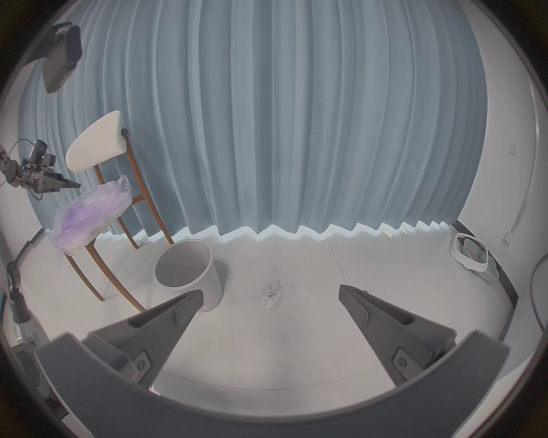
Is the spot at pixel (x=386, y=145) more remote from the camera than the spot at pixel (x=152, y=221)?

No.

Is the spot at pixel (x=306, y=120) farther from the camera than the spot at pixel (x=361, y=179), or is it the other way around?

The spot at pixel (x=361, y=179).

what depth is the spot at pixel (x=392, y=118) at
Give it in inches.

20.4 in.

For this image, is the spot at pixel (x=292, y=185) less than 40 in away from the camera?

Yes.

What's the camera's distance to the spot at pixel (x=354, y=103)? Give it in inches.

20.7 in.

